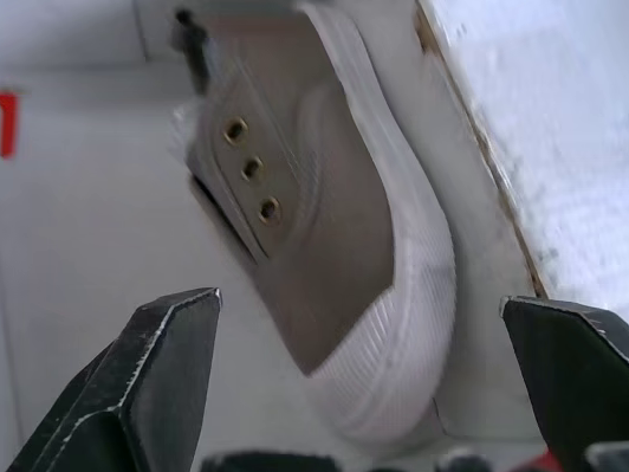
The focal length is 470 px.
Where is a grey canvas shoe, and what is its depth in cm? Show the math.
Location: (304, 165)
Edges: (240, 256), (421, 170)
Size in the image = √((421 - 240)² + (256 - 170)²) = 200 px
True size ≈ 6.1 cm
Distance from the camera = focal length × true size / size in the image = 470 × 6.1 / 200 = 14.3 cm
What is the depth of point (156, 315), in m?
0.076
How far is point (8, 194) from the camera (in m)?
0.178
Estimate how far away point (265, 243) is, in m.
0.142
